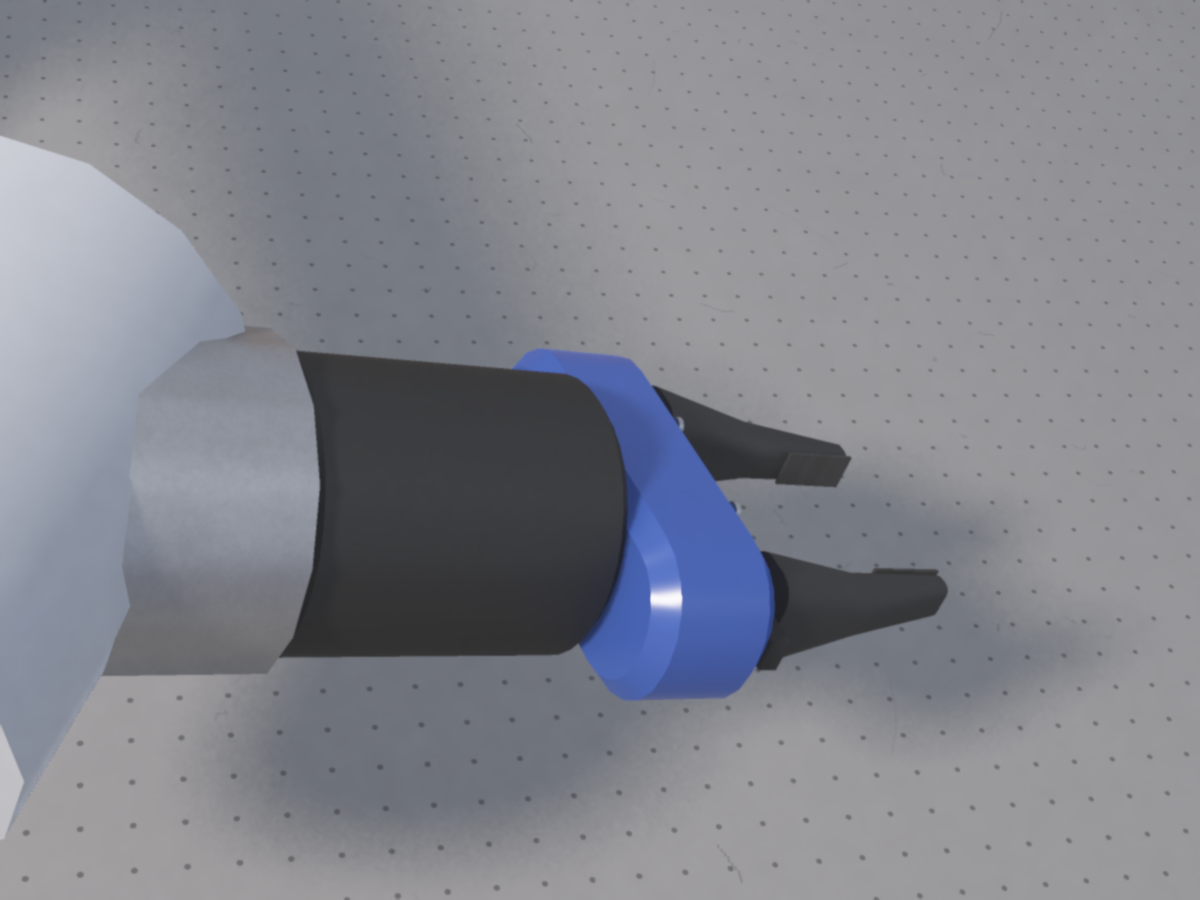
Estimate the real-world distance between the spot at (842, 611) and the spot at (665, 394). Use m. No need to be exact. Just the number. 0.08
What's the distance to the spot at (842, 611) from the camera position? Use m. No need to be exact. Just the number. 0.42
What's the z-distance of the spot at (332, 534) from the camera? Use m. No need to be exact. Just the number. 0.35
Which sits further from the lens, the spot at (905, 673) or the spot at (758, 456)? spot at (905, 673)
